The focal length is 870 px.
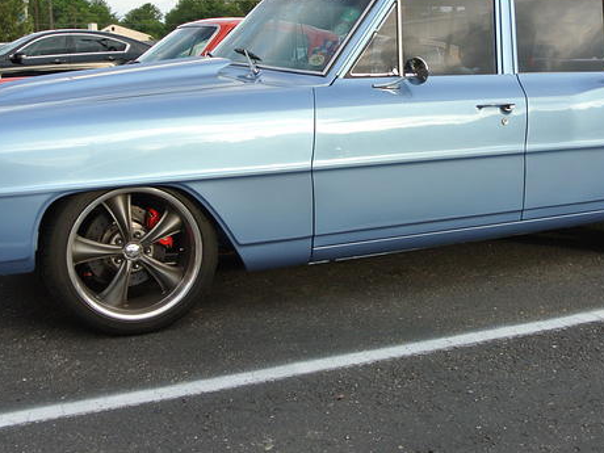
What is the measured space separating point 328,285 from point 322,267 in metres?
0.38

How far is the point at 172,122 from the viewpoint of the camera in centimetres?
397

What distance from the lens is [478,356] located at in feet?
12.4

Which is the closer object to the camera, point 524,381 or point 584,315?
point 524,381

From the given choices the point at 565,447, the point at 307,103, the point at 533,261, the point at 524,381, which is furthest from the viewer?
the point at 533,261

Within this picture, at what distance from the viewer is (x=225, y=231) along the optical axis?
13.6ft

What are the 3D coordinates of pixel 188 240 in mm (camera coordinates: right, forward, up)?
(-530, 4201, -69)

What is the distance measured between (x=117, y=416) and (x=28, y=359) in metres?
0.80

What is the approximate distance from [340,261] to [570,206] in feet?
4.78

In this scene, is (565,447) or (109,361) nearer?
(565,447)

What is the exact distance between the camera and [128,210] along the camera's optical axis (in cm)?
409

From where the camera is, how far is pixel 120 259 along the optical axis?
4.17 m

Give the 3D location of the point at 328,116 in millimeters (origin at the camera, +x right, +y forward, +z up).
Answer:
(131, 4171, 525)

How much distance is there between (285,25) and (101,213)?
160 cm

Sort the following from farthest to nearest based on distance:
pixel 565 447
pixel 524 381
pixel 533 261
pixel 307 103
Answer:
pixel 533 261 → pixel 307 103 → pixel 524 381 → pixel 565 447

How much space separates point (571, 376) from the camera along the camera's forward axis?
3513 millimetres

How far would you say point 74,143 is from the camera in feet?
12.7

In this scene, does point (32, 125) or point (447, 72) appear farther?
point (447, 72)

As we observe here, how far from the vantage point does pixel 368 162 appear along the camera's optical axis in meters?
4.25

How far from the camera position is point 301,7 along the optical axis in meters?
5.00

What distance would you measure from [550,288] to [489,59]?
1.31 m

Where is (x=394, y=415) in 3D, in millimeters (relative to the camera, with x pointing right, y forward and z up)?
(346, 3235, -709)

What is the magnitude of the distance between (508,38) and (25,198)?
2641 mm
